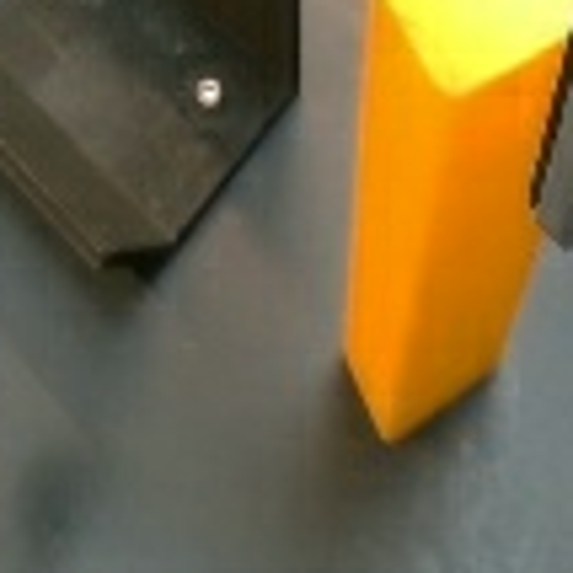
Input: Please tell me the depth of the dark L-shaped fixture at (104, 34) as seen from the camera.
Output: Approx. 13.7 inches.
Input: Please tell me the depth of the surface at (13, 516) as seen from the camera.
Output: Approx. 11.3 inches.
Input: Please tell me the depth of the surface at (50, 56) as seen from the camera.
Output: Approx. 13.5 inches.
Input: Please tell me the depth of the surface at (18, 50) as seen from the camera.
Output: Approx. 13.6 inches.
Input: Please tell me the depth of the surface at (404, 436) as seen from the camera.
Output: Approx. 11.5 inches.
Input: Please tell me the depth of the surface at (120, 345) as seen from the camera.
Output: Approx. 12.1 inches.
